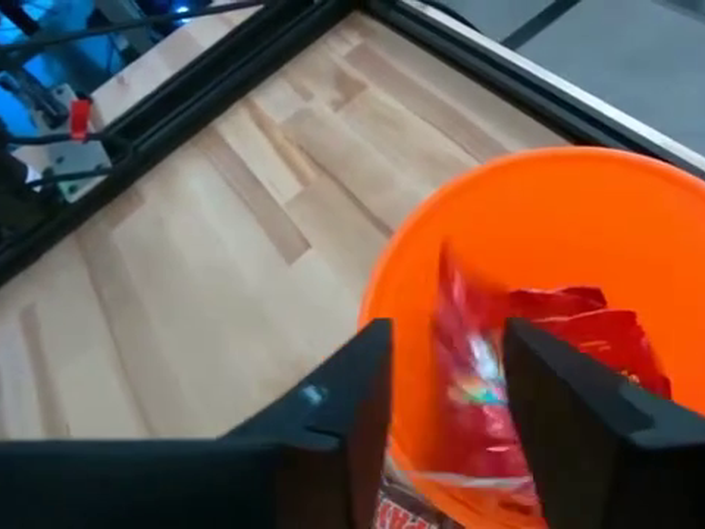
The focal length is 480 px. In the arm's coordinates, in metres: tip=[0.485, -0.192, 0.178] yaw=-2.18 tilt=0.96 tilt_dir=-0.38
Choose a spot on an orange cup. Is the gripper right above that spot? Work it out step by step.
Orange cup: at (567, 215)
Going straight down, the gripper lands at: (538, 467)
Gap right in the picture ≈ 0.034 m
Gap up in the picture ≈ 0.092 m
Picture right, in the arm's axes = (cos(yaw), sin(yaw)) = (cos(-2.18), sin(-2.18)) = (-0.572, -0.820)
Picture up, in the arm's axes = (-sin(yaw), cos(yaw)) = (0.820, -0.572)
Move = gap right × picture right + gap up × picture up = 0.034 × (-0.572, -0.820) + 0.092 × (0.820, -0.572) = (0.056, -0.081) m
Target = tip + move = (0.485, -0.192) + (0.056, -0.081) = (0.541, -0.273) m
Distance to move = √(0.056² + (-0.081)²) = 0.098 m
Lined up (within 0.02 m)? 0.098 ≥ 0.02, so no
